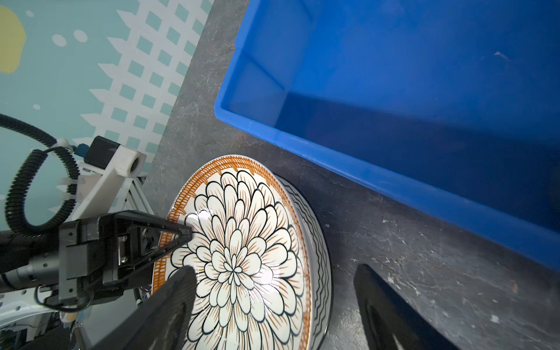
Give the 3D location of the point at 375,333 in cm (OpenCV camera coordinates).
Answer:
(3.9, 6.0, 7.6)

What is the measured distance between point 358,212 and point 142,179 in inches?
25.29

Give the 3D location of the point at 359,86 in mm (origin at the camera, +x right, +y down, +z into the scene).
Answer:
(96, -86, 223)

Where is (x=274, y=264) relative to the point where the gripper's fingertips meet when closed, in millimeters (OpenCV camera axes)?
(0, 36, 91)

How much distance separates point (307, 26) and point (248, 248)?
275 mm

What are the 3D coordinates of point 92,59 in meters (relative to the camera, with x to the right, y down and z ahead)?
(-0.417, -0.232, 0.447)

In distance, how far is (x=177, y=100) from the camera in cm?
52.2

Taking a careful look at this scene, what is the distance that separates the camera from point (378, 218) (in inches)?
7.60

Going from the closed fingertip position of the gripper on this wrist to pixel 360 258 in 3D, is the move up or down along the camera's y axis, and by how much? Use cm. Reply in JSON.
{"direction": "down", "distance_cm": 3.5}

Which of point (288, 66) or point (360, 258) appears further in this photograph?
point (288, 66)

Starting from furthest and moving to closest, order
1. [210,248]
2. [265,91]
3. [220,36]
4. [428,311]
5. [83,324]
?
[83,324], [220,36], [265,91], [210,248], [428,311]

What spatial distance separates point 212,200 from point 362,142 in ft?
0.596

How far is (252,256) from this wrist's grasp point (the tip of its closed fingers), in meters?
0.114

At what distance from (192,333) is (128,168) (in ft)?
0.602

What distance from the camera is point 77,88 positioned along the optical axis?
0.448 m

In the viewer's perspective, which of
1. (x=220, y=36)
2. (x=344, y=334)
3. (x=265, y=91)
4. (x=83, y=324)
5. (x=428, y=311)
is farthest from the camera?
(x=83, y=324)

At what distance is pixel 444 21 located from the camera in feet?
0.605

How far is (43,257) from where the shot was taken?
187mm

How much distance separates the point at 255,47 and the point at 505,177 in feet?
0.818

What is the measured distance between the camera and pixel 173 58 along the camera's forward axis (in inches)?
21.89

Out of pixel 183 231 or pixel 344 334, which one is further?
pixel 183 231

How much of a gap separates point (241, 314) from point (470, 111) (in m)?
0.267

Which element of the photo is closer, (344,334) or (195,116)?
(344,334)

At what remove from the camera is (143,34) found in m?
0.492

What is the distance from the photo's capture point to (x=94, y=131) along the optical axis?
1.628 feet

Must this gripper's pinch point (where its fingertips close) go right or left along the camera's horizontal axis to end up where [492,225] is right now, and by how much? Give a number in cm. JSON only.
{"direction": "right", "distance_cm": 9.1}

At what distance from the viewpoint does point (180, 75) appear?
22.97 inches
